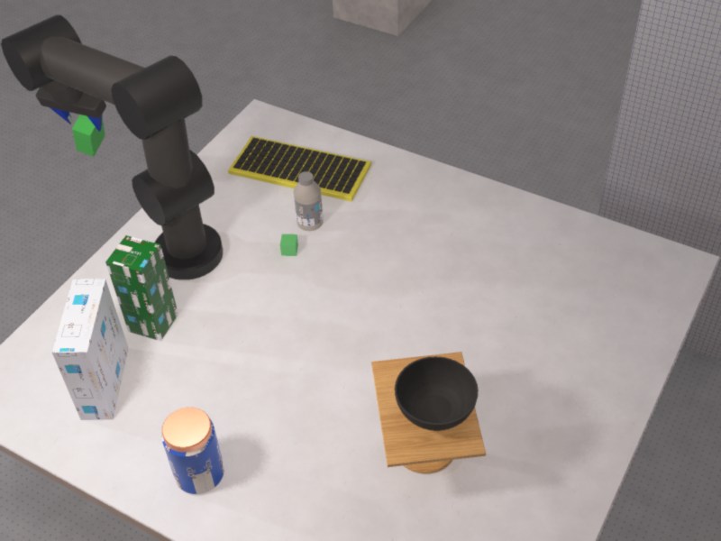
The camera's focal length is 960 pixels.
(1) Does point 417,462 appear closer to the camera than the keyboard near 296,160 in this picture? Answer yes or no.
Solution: yes
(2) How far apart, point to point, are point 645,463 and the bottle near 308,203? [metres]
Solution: 1.22 m
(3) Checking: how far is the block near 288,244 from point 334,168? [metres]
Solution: 0.27 m
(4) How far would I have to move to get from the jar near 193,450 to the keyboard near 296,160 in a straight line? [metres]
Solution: 0.86 m
